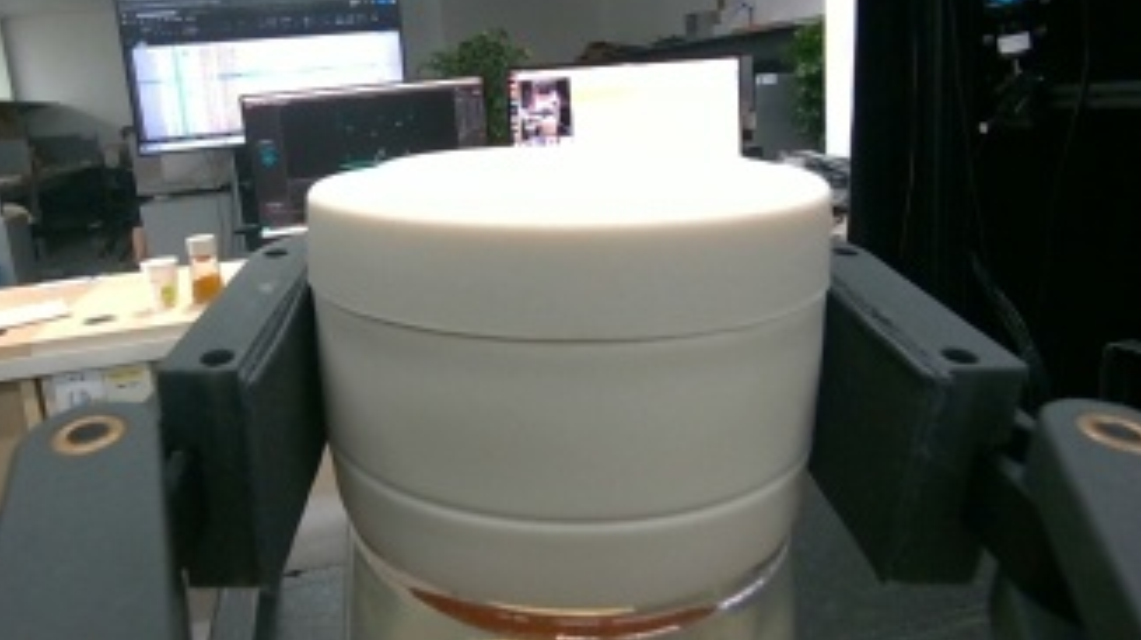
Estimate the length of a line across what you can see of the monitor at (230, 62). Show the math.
Physical span: about 130.2 cm
Edge pixels: (129, 74), (400, 44)
Apparent span = sqrt((400 - 129)^2 + (74 - 44)^2) = 273 px
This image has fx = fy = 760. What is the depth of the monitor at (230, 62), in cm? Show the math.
Distance from the camera = focal length * physical span / apparent span = 760 * 130.2 / 273 = 362.5 cm
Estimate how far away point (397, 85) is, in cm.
166.3
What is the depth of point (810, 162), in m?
1.745
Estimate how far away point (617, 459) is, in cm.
6.7
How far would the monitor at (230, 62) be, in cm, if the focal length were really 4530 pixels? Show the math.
Distance from the camera = focal length * physical span / apparent span = 4530 * 130.2 / 273 = 2160.5 cm
